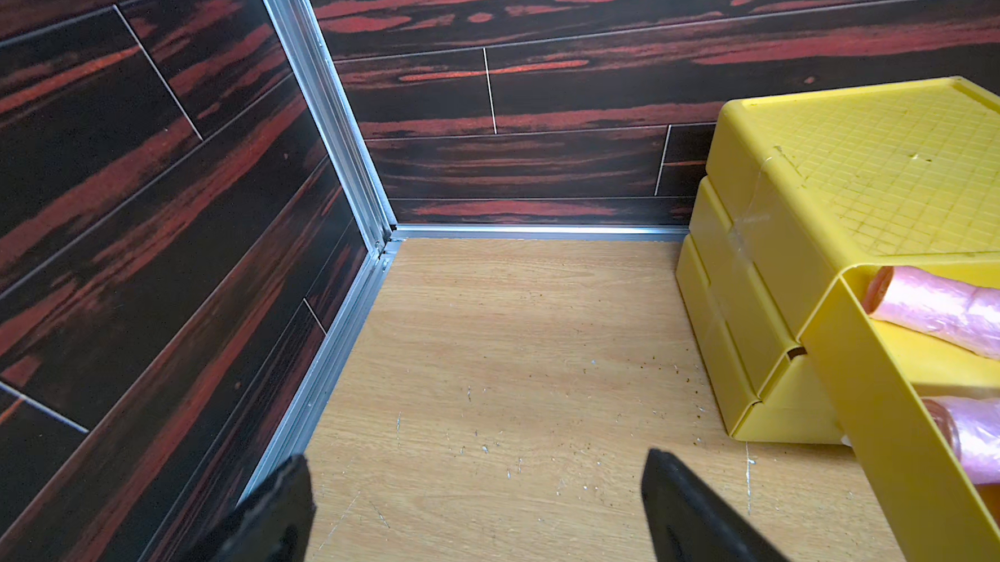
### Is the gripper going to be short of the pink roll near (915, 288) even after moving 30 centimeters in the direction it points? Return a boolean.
false

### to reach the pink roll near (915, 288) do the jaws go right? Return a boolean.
true

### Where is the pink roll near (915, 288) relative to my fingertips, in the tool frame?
26.6 centimeters to the right, 3.0 centimeters down, 13.2 centimeters forward

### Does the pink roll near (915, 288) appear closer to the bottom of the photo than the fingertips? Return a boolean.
false

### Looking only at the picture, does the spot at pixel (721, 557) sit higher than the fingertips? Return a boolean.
false

